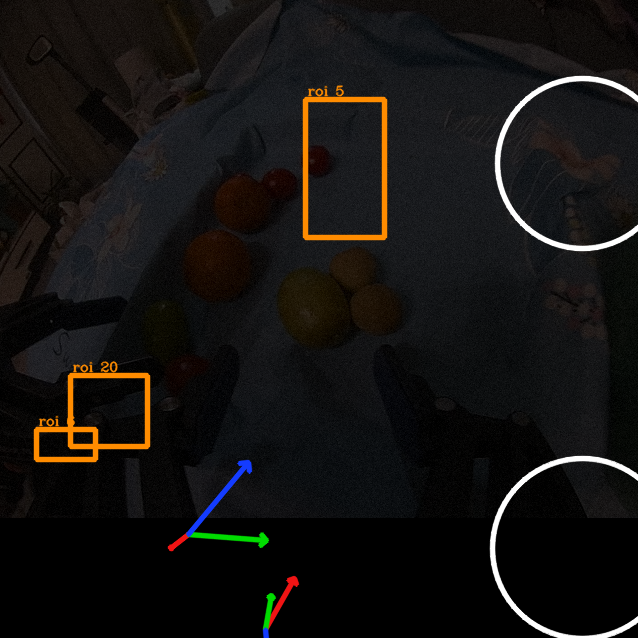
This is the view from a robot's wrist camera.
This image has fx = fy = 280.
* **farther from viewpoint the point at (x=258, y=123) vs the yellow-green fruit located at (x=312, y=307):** The point at (x=258, y=123).
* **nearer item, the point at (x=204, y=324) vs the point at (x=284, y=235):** The point at (x=204, y=324).
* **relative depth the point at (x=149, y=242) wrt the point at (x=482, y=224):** 3 inches.
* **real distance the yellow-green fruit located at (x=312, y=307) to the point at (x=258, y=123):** 9 inches.
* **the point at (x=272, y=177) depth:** 8 inches.
